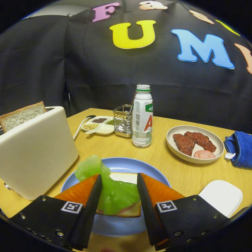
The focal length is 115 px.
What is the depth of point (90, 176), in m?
0.13
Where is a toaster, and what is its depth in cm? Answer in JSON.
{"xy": [32, 152], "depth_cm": 15.8}
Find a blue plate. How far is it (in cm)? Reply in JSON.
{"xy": [152, 173], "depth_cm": 22.2}
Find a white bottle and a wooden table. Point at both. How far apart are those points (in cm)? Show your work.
White bottle: at (142, 117), depth ≈ 31.3 cm
Wooden table: at (172, 164), depth ≈ 27.7 cm
Gap in the image plane ≈ 16.7 cm
Depth gap = 31.3 − 27.7 = 3.6 cm
Straight-line distance = √(gap in the image plane² + depth gap²) = √(16.7² + 3.6²) = 17.1 cm
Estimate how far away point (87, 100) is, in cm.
85.7
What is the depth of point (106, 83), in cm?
72.0
